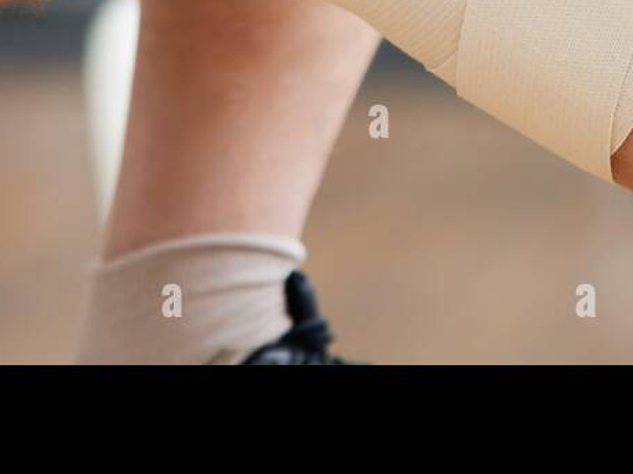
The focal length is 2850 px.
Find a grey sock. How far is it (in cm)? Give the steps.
Location: (189, 301)
Endpoints: (83, 327), (304, 261)
Apparent size = sqrt((304 - 83)^2 + (327 - 261)^2) = 231 px
Real size: about 11.1 cm
Depth = focal length * real size / apparent size = 2850 * 11.1 / 231 = 136.9 cm
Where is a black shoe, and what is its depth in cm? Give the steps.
Location: (301, 332)
Endpoints: (291, 363), (309, 279)
Apparent size = sqrt((309 - 291)^2 + (363 - 279)^2) = 86 px
Real size: about 4.2 cm
Depth = focal length * real size / apparent size = 2850 * 4.2 / 86 = 139.2 cm
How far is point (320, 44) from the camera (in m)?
1.38
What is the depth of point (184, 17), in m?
1.38
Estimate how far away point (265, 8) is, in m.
1.37
